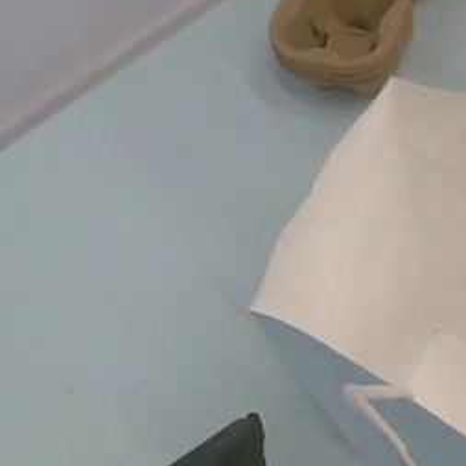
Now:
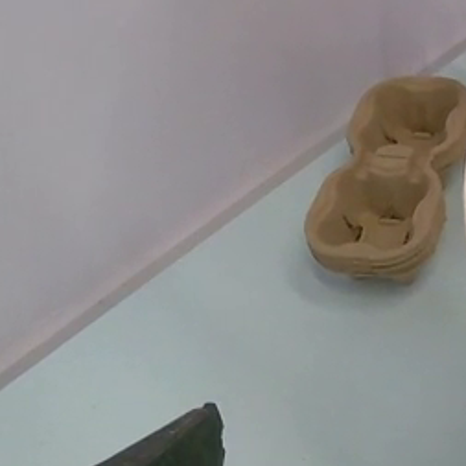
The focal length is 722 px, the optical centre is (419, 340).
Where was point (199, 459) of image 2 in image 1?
on the gripper
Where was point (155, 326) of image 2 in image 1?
[116, 122]
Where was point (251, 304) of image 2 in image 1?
[213, 106]
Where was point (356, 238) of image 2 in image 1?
[321, 45]
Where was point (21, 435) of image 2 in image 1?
out of view
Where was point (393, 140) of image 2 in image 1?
out of view
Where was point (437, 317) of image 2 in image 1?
hidden
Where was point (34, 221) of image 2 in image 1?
out of view
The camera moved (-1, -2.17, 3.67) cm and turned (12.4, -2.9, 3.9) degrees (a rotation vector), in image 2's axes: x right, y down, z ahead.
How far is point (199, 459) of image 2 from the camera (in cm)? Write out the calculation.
In image 1: it moves with the camera, so can't triangulate
Depth by eye ≈ 13.5 cm
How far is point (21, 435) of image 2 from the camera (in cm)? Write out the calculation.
In image 1: out of view, so can't triangulate
Depth by eye ≈ 58.7 cm
